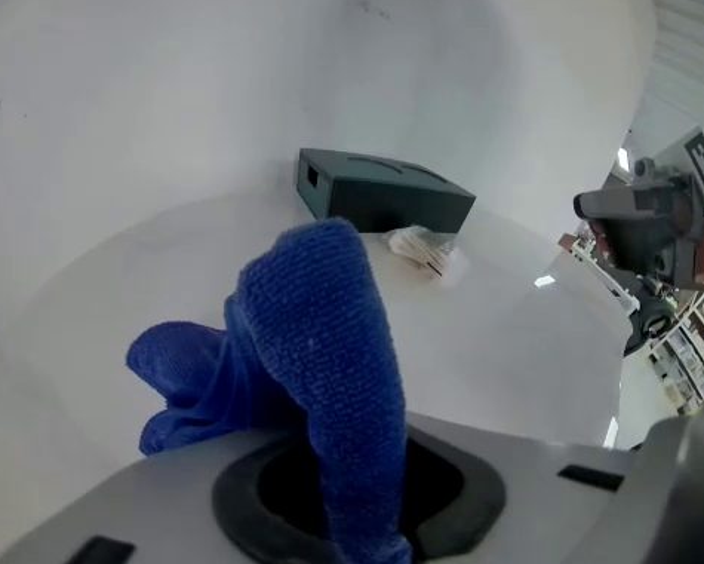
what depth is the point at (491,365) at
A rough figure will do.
That's 7 in.

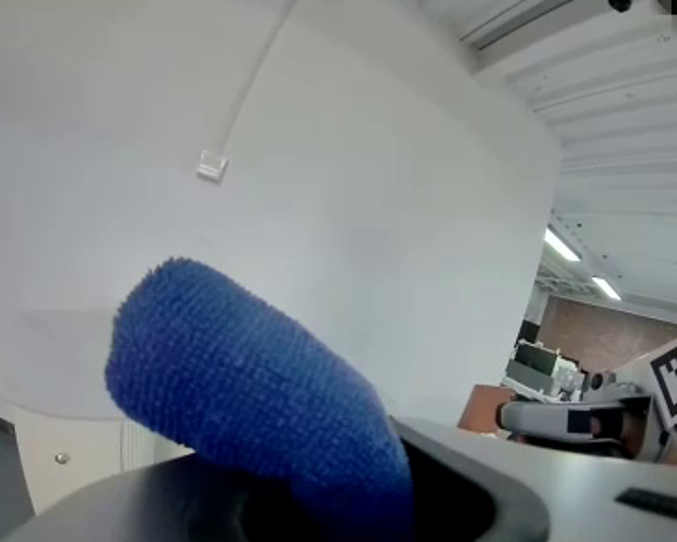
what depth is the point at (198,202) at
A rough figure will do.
That's 36 in.

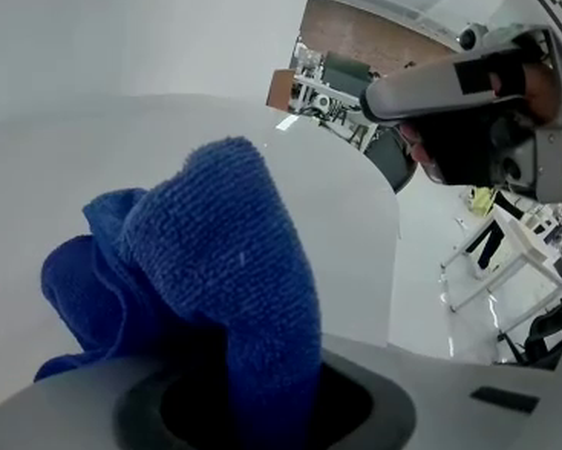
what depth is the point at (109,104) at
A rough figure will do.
That's 10 in.

